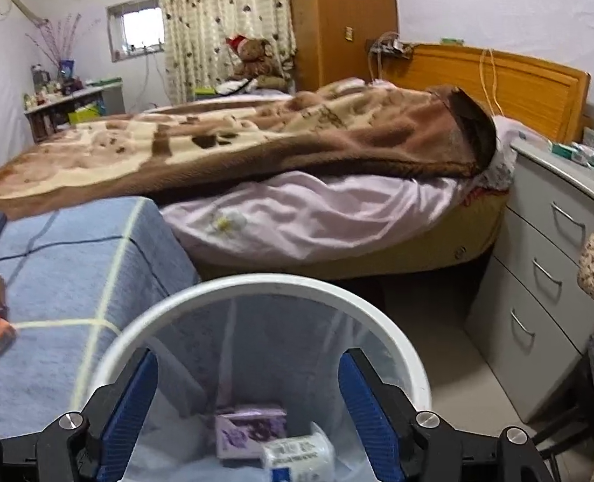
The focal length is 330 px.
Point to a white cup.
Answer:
[299,459]

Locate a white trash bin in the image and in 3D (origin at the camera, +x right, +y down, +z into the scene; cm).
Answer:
(406, 346), at (8.4, 7.6, 23.1)

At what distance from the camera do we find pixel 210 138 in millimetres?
924

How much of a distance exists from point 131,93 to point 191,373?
2770 mm

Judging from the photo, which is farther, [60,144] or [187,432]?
[60,144]

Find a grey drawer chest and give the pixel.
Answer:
[549,260]

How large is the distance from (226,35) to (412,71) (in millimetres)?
1527

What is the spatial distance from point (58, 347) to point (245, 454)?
20.6cm

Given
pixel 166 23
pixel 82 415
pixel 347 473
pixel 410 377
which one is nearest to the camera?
pixel 82 415

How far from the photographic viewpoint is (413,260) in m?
0.727

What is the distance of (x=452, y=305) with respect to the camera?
98.3cm

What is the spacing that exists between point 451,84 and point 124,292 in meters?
1.551

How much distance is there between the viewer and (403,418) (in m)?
0.075

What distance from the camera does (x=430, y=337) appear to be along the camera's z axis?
2.896 ft

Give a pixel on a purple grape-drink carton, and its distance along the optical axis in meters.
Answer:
[250,432], 0.282 meters

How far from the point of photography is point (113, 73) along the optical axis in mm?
2217

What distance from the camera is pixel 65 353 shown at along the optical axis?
0.218 meters

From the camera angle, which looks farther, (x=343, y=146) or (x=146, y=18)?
(x=146, y=18)

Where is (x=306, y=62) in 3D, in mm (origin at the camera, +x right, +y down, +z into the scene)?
(111, -1266, 2109)

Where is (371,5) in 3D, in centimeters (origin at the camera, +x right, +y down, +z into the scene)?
(53.2, -148.9, 167.7)

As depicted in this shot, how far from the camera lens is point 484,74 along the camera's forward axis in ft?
3.460
